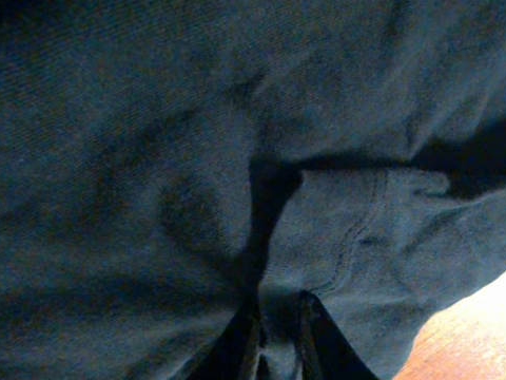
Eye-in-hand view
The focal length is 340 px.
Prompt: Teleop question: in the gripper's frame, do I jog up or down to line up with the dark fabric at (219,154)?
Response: up

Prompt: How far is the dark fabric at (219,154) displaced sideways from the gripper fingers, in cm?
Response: left: 1.5 centimeters

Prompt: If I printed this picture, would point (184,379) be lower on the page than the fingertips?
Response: yes

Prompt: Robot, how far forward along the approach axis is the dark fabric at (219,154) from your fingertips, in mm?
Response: 9 millimeters

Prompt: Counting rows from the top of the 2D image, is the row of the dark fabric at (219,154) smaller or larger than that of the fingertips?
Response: smaller

